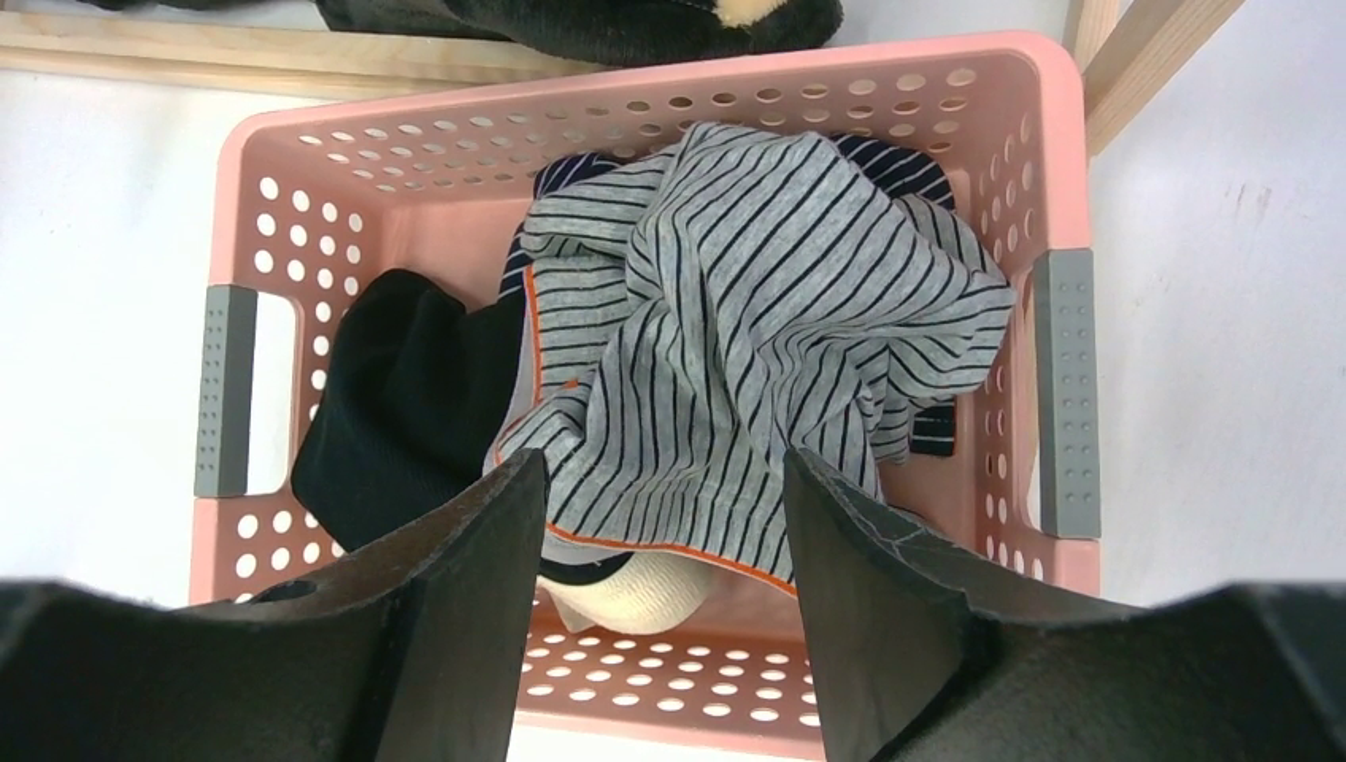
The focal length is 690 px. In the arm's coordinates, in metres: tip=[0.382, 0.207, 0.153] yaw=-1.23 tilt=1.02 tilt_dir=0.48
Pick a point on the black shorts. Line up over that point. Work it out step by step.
Black shorts: pixel (399, 411)
Spot straight below the gripper: (700, 460)
Offset right in the picture ≈ -0.103 m
Offset up in the picture ≈ 0.017 m
Picture right, in the arm's axes = (cos(yaw), sin(yaw)) = (cos(-1.23), sin(-1.23)) = (0.334, -0.942)
Picture up, in the arm's axes = (-sin(yaw), cos(yaw)) = (0.942, 0.334)
Move = offset right × picture right + offset up × picture up = -0.103 × (0.334, -0.942) + 0.017 × (0.942, 0.334) = (-0.018, 0.103) m
Goal = tip + move = (0.382, 0.207) + (-0.018, 0.103) = (0.364, 0.310) m
Length of the move = √((-0.018)² + 0.103²) = 0.105 m
Lined up before the move (within 0.02 m)? 0.105 ≥ 0.02, so no
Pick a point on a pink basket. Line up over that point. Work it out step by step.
Pink basket: pixel (1048, 143)
Spot straight below the gripper: (700, 460)
Offset right in the picture ≈ 0.098 m
Offset up in the picture ≈ 0.088 m
Picture right, in the arm's axes = (cos(yaw), sin(yaw)) = (cos(-1.23), sin(-1.23)) = (0.334, -0.942)
Picture up, in the arm's axes = (-sin(yaw), cos(yaw)) = (0.942, 0.334)
Move = offset right × picture right + offset up × picture up = 0.098 × (0.334, -0.942) + 0.088 × (0.942, 0.334) = (0.116, -0.063) m
Goal = tip + move = (0.382, 0.207) + (0.116, -0.063) = (0.498, 0.144) m
Length of the move = √(0.116² + (-0.063)²) = 0.132 m
Lined up before the move (within 0.02 m)? 0.132 ≥ 0.02, so no
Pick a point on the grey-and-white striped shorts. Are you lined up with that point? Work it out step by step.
Grey-and-white striped shorts: pixel (746, 316)
Spot straight below the gripper: (700, 460)
Offset right in the picture ≈ 0.016 m
Offset up in the picture ≈ 0.037 m
Picture right, in the arm's axes = (cos(yaw), sin(yaw)) = (cos(-1.23), sin(-1.23)) = (0.334, -0.942)
Picture up, in the arm's axes = (-sin(yaw), cos(yaw)) = (0.942, 0.334)
Move = offset right × picture right + offset up × picture up = 0.016 × (0.334, -0.942) + 0.037 × (0.942, 0.334) = (0.040, -0.003) m
Goal = tip + move = (0.382, 0.207) + (0.040, -0.003) = (0.422, 0.204) m
Length of the move = √(0.040² + (-0.003)²) = 0.040 m
Lined up (within 0.02 m)? 0.040 ≥ 0.02, so no
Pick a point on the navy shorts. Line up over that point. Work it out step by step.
Navy shorts: pixel (915, 165)
Spot straight below the gripper: (700, 460)
Offset right in the picture ≈ 0.068 m
Offset up in the picture ≈ 0.103 m
Picture right, in the arm's axes = (cos(yaw), sin(yaw)) = (cos(-1.23), sin(-1.23)) = (0.334, -0.942)
Picture up, in the arm's axes = (-sin(yaw), cos(yaw)) = (0.942, 0.334)
Move = offset right × picture right + offset up × picture up = 0.068 × (0.334, -0.942) + 0.103 × (0.942, 0.334) = (0.120, -0.030) m
Goal = tip + move = (0.382, 0.207) + (0.120, -0.030) = (0.502, 0.177) m
Length of the move = √(0.120² + (-0.030)²) = 0.124 m
Lined up before the move (within 0.02 m)? 0.124 ≥ 0.02, so no
